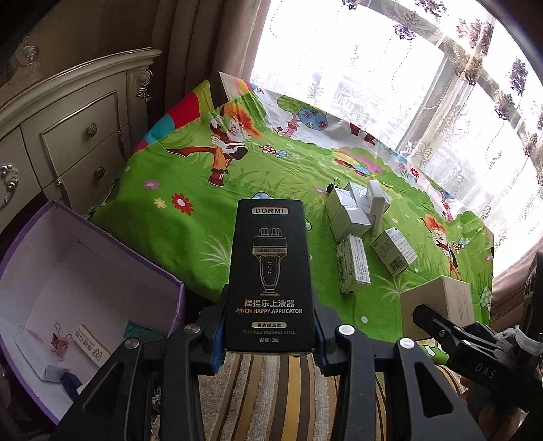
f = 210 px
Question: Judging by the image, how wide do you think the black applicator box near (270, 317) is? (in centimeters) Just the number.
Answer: 3.7

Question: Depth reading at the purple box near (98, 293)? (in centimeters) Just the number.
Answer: 24.6

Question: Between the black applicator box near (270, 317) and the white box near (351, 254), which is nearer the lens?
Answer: black applicator box

